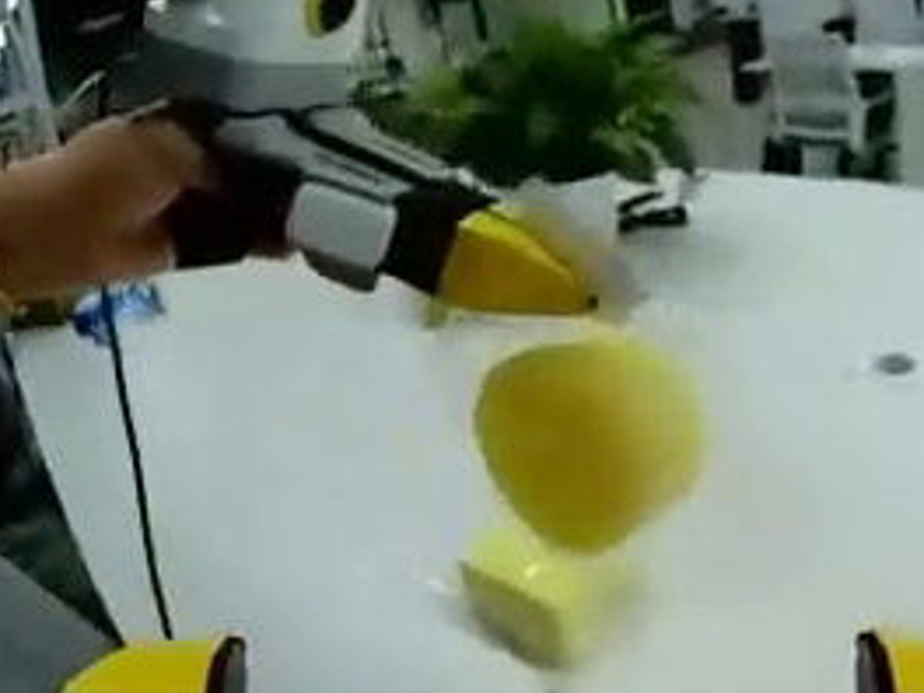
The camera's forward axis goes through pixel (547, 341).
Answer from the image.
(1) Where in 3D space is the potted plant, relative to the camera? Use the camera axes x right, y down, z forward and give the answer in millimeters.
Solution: 16, -243, 818
